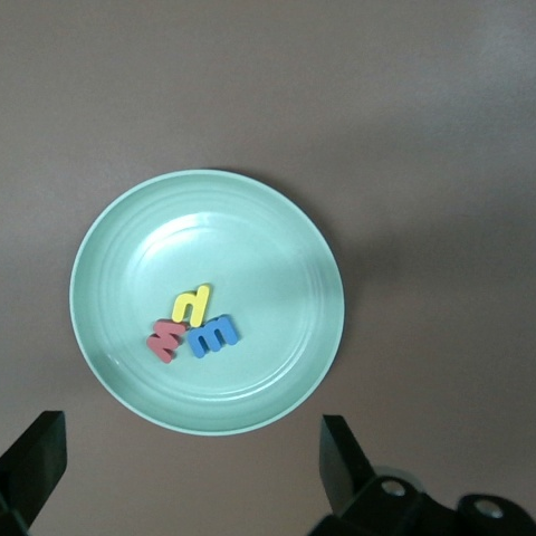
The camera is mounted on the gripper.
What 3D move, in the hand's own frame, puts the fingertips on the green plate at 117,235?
0.067 m left, 0.076 m up, 0.164 m forward
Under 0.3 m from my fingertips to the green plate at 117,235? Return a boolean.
True
